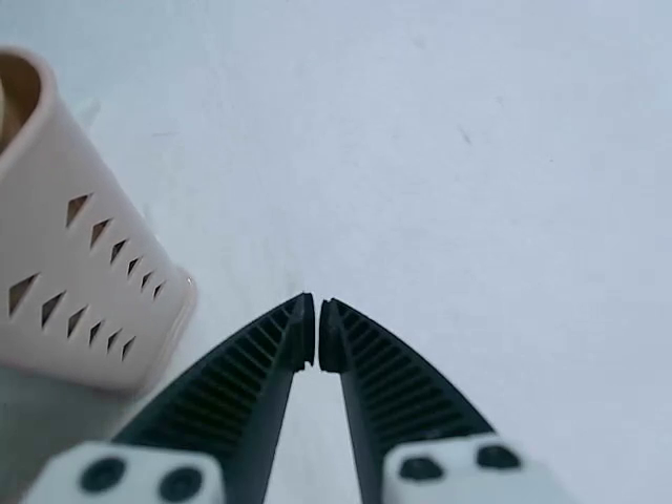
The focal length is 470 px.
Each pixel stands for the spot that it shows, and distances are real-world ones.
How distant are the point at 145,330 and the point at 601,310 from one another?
9.60 inches

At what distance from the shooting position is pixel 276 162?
295 millimetres

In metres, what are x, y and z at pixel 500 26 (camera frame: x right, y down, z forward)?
(0.115, -0.168, 0.355)

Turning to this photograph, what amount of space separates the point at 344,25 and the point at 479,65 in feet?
0.330

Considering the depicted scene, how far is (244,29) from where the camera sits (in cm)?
33.5

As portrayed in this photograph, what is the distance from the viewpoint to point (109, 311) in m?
0.172

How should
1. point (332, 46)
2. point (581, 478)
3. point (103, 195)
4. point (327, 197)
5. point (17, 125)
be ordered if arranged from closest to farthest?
point (17, 125) → point (103, 195) → point (581, 478) → point (327, 197) → point (332, 46)

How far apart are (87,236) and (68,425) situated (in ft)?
0.448

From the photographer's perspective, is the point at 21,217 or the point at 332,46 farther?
the point at 332,46

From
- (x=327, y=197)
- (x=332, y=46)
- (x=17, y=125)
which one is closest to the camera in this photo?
(x=17, y=125)

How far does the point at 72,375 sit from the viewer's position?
167 mm

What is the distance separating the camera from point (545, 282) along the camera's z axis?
278mm

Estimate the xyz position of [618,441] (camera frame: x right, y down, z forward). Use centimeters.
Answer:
(14.2, 9.8, 24.6)

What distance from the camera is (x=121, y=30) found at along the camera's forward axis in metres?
0.326

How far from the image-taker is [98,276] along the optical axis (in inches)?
6.12

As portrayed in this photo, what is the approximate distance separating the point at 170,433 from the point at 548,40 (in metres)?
0.375

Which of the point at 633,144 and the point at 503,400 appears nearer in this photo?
the point at 503,400

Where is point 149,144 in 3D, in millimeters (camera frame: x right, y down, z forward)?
(-121, -67, 293)

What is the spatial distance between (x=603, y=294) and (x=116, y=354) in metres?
0.258

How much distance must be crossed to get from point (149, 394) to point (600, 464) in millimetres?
230

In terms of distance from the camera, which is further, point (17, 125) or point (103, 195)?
point (103, 195)

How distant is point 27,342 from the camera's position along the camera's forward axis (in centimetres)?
13.2

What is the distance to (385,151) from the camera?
304 millimetres
